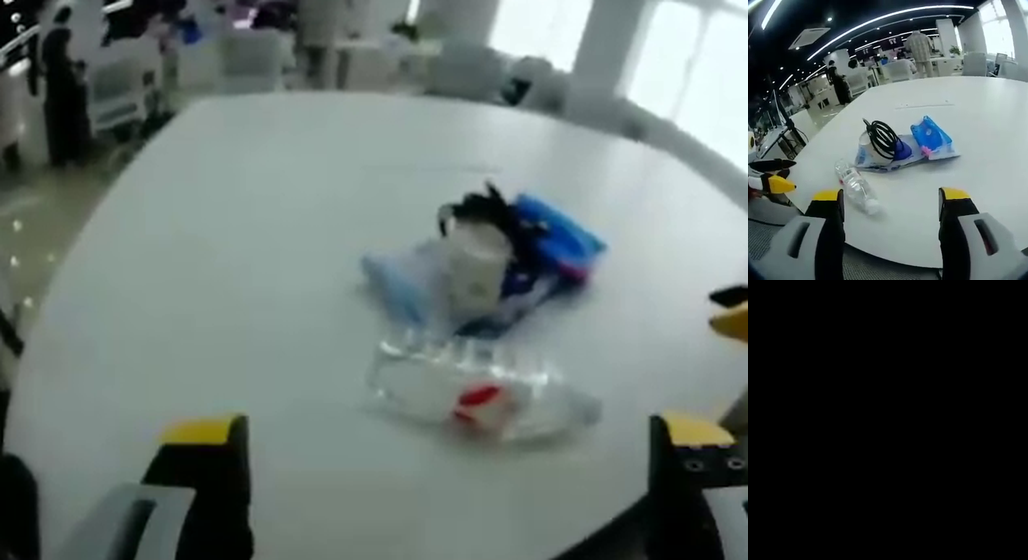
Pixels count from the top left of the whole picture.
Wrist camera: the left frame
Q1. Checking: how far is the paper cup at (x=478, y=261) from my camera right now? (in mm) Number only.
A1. 255

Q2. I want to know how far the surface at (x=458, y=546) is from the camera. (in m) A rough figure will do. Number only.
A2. 0.17

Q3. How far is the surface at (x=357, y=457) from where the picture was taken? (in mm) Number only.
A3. 214

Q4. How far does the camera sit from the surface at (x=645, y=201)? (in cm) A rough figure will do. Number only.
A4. 64

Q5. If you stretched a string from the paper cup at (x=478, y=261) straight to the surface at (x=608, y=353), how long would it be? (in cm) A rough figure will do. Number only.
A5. 18

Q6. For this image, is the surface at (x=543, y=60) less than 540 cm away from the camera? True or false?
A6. true

